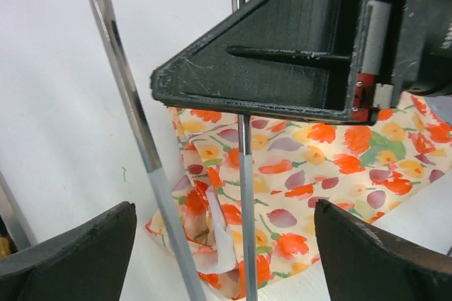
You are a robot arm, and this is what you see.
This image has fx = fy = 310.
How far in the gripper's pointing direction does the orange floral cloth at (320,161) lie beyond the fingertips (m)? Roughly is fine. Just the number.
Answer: 0.15
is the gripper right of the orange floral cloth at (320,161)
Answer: no
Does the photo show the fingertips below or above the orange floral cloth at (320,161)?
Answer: below
